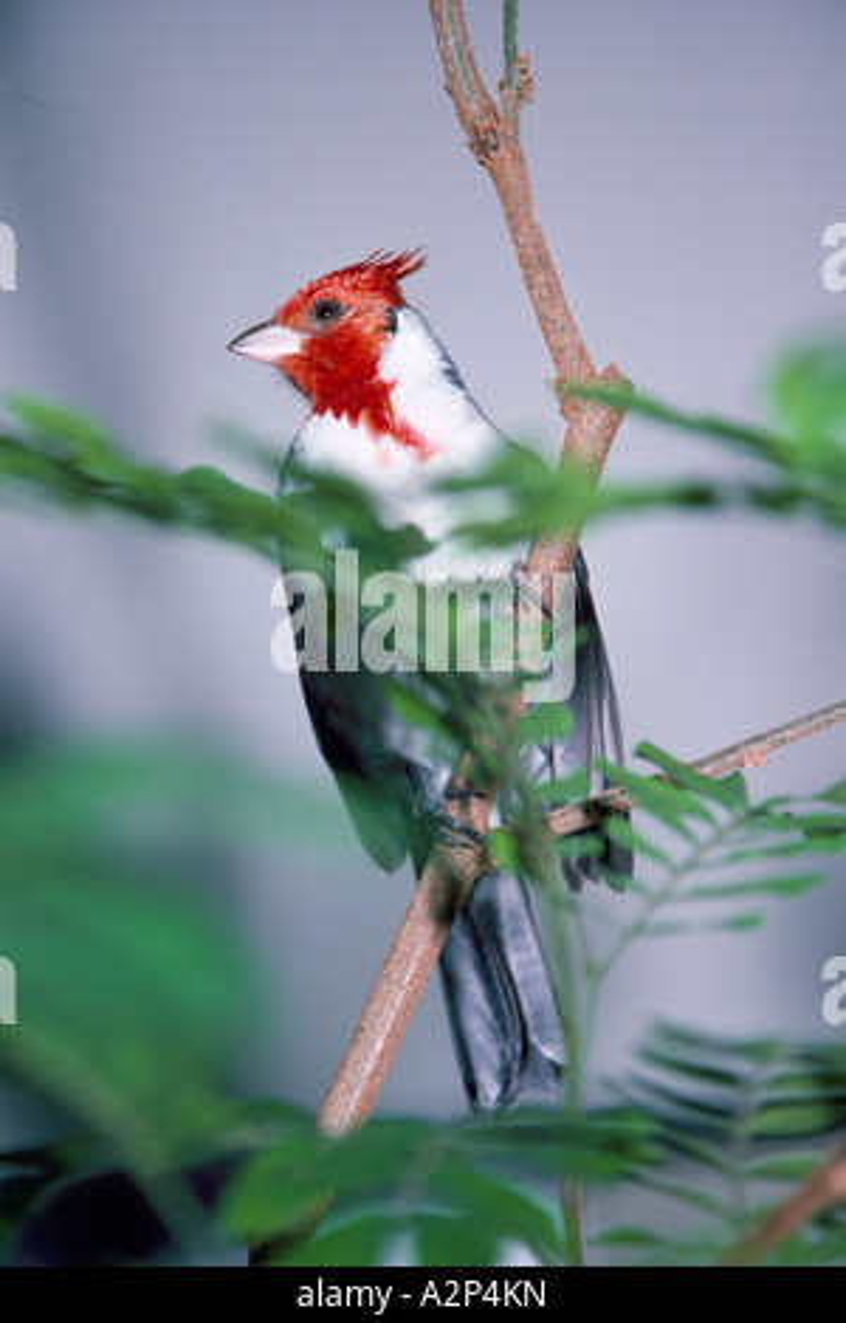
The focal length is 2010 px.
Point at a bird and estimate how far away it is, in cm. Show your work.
Position in the image: (356, 715)
Edge pixels: (348, 266), (525, 1087)
Size in pixels = √((525 − 348)² + (1087 − 266)²) = 840 px
Physical size ≈ 17.5 cm
Distance = focal length × physical size ÷ size in pixels = 2010 × 17.5 ÷ 840 = 41.9 cm
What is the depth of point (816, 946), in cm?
48.1
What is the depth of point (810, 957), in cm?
48.2
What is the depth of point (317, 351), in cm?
43.7
